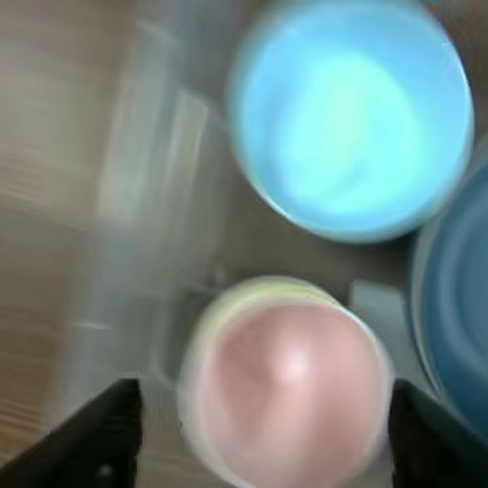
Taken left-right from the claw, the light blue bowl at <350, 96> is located 0.049 m right.
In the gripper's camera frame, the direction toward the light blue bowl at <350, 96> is up.
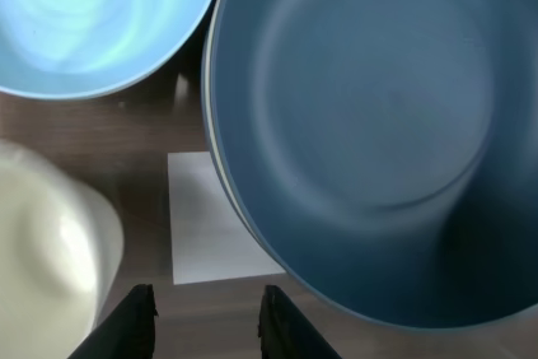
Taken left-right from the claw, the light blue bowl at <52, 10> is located 0.071 m left.
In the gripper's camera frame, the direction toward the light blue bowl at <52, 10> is up.
